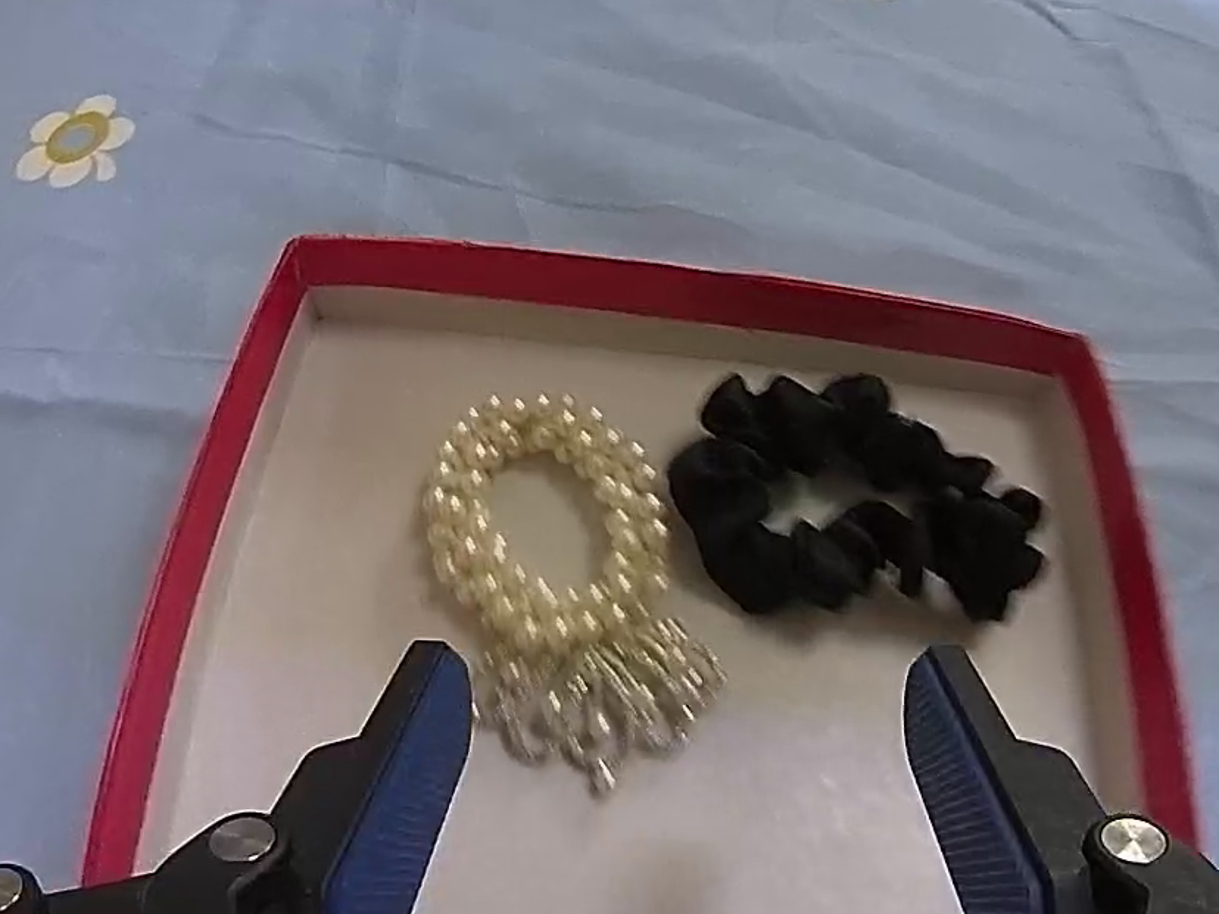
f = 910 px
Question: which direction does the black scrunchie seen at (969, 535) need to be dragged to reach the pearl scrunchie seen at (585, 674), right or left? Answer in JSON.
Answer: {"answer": "left"}

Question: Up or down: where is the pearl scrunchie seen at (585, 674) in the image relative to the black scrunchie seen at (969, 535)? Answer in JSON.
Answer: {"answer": "down"}

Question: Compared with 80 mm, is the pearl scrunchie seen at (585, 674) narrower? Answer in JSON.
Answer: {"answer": true}

